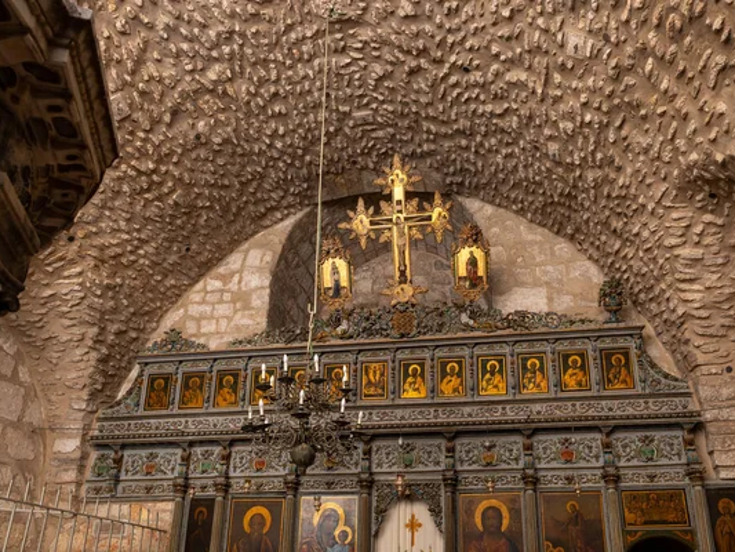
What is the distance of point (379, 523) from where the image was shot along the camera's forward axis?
7.66 metres

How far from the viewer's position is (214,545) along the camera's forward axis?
7.89 metres

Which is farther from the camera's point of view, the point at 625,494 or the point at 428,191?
the point at 428,191

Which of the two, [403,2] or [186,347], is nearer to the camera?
[403,2]

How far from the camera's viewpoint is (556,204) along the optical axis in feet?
28.9

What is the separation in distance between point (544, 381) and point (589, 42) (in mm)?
3718

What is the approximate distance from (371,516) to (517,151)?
469 centimetres

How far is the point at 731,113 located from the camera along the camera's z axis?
17.4 feet

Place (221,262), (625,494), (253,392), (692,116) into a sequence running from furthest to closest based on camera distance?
(221,262), (253,392), (625,494), (692,116)

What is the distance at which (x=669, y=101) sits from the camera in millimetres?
6021

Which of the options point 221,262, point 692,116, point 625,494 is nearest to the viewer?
point 692,116

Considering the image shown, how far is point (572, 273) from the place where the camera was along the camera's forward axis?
8.97 metres

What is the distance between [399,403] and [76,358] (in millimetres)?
4107

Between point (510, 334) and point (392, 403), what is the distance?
1.63 m

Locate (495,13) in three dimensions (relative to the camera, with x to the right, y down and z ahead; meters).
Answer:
(1.33, -2.72, 7.16)

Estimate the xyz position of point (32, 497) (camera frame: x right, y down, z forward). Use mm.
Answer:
(-4006, 2648, 8400)

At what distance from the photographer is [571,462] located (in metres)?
7.53

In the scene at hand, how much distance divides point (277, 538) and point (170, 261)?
3.92m

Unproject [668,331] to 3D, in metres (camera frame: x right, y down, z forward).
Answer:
(3.40, 0.63, 7.77)

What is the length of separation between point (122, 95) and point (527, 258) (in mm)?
5370

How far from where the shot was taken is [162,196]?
881 centimetres

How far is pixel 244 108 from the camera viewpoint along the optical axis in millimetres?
8556

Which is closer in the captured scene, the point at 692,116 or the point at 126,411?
the point at 692,116
